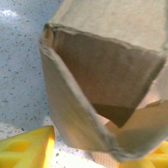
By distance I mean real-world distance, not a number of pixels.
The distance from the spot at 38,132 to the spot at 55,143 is 8.9cm.
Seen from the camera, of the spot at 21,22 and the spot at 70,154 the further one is the spot at 21,22.
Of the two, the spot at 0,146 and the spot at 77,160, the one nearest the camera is the spot at 0,146.
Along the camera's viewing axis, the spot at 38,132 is 7.9cm out.
